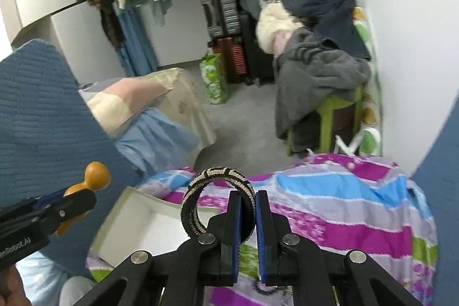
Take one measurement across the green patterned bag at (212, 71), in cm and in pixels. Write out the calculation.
Real size ≈ 38.7 cm
Endpoints: (209, 54), (219, 104)
Size in the image = √((219 - 209)² + (104 - 54)²) = 51 px
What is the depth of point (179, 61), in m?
2.450
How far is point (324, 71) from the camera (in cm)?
67.9
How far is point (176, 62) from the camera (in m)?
2.458
